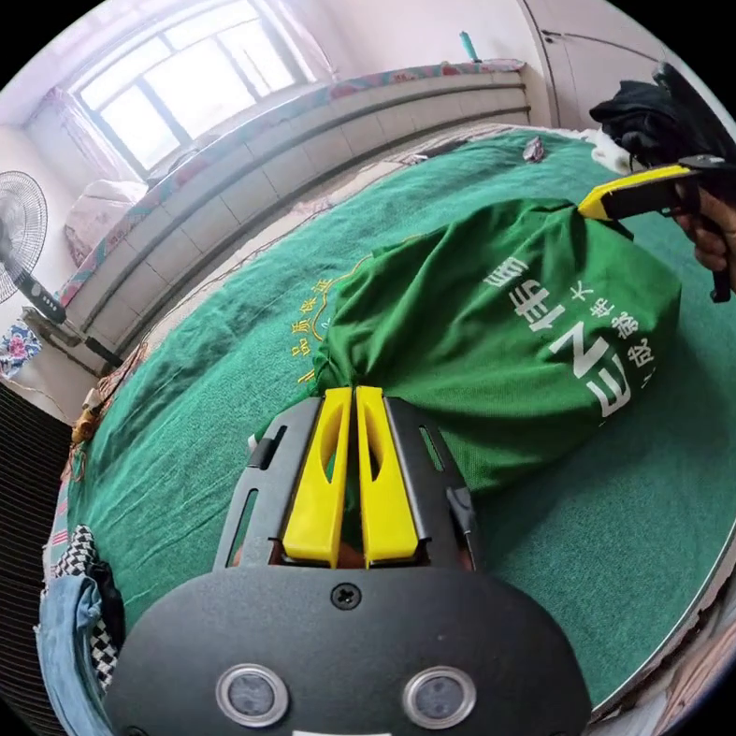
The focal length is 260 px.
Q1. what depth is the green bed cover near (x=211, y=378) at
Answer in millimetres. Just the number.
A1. 377

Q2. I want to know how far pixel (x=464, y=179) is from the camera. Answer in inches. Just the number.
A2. 18.1

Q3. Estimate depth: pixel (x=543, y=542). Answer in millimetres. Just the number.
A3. 138

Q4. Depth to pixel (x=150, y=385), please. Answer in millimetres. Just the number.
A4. 419

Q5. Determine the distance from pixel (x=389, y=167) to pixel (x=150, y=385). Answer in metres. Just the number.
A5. 0.831

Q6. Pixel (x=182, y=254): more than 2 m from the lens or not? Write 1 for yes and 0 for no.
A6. 0

